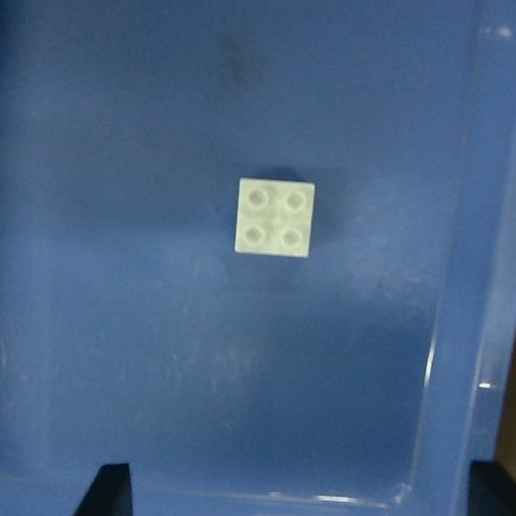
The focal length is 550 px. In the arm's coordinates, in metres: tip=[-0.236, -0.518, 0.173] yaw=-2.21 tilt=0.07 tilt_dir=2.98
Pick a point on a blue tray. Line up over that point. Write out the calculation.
Blue tray: pixel (302, 405)
Where the gripper would land: (276, 345)
Error right in the picture ≈ 0.014 m
Error up in the picture ≈ -0.033 m
Picture right, in the arm's axes = (cos(yaw), sin(yaw)) = (cos(-2.21), sin(-2.21)) = (-0.597, -0.803)
Picture up, in the arm's axes = (-sin(yaw), cos(yaw)) = (0.803, -0.597)
Move = error right * picture right + error up * picture up = 0.014 * (-0.597, -0.803) + (-0.033) * (0.803, -0.597) = (-0.035, 0.008) m
New position = tip + move = (-0.236, -0.518) + (-0.035, 0.008) = (-0.271, -0.510) m
Length of the move = sqrt((-0.035)^2 + 0.008^2) = 0.036 m
Already lined up (within 0.02 m)? 0.036 >= 0.02, so no
